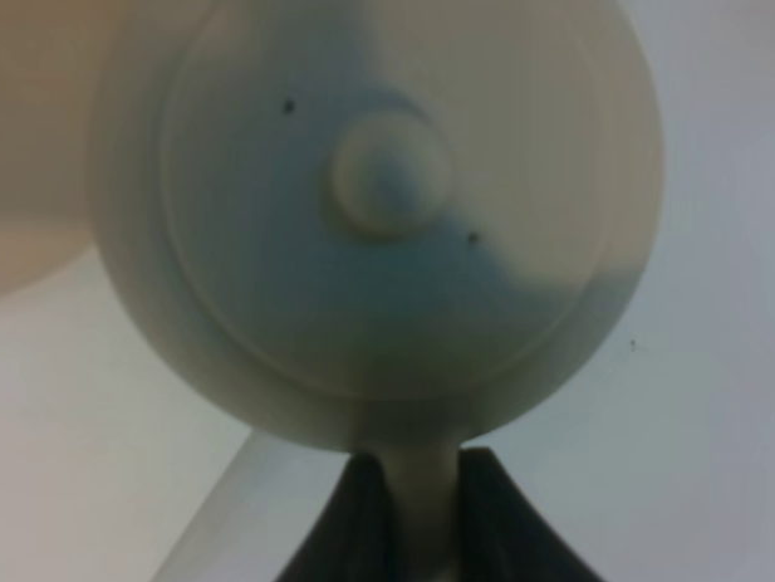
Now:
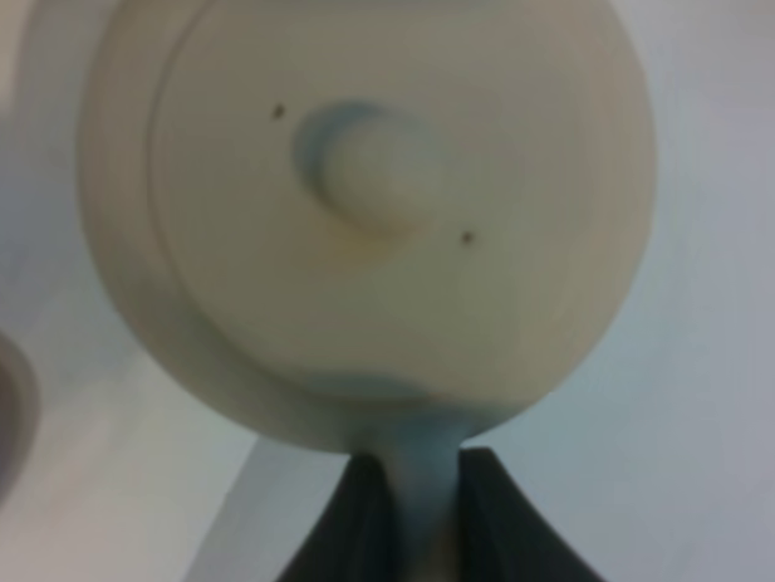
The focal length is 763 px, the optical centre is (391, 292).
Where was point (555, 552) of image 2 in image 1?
on the gripper
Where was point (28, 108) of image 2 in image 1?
out of view
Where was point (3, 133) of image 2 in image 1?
out of view
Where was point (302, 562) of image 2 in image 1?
on the gripper
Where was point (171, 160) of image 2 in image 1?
out of view
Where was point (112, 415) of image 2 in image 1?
out of view
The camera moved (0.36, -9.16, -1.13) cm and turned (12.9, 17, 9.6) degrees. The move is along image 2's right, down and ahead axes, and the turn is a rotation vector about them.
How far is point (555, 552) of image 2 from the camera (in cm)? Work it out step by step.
Match in image 1: it moves with the camera, so can't triangulate
Estimated depth ≈ 8.6 cm
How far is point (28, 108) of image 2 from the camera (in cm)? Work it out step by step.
Match in image 1: out of view, so can't triangulate
Estimated depth ≈ 16.1 cm
